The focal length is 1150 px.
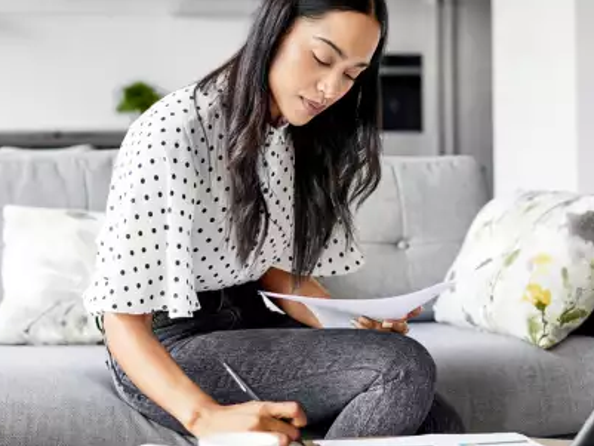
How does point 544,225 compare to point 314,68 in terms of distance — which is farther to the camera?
point 544,225

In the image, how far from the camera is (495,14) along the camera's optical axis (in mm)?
5139

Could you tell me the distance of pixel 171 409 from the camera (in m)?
1.56

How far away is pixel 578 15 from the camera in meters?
4.25

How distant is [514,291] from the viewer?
97.4 inches

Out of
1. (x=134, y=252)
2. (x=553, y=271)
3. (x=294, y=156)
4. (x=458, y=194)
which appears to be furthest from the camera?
(x=458, y=194)

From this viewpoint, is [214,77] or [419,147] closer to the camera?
[214,77]

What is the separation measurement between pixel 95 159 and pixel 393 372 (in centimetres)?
131

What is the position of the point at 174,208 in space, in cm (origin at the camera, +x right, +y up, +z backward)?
(-18, 2, -167)

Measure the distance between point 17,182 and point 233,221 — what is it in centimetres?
111

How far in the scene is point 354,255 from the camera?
2152 mm

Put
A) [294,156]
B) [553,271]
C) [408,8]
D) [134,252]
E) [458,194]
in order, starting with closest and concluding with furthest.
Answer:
[134,252]
[294,156]
[553,271]
[458,194]
[408,8]

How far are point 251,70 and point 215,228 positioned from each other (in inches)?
10.4

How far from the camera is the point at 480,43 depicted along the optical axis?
6.46 meters

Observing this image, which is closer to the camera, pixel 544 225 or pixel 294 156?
pixel 294 156

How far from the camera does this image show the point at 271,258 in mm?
1973

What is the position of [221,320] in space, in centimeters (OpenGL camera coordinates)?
(-13, -17, -197)

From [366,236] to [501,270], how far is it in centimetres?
43

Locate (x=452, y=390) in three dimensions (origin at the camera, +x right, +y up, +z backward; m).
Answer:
(0.30, -0.32, -2.21)

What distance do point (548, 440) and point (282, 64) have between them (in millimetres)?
667

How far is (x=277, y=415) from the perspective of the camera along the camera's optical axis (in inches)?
56.4

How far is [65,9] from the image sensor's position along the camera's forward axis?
6.94m

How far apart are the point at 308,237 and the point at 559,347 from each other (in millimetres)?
682
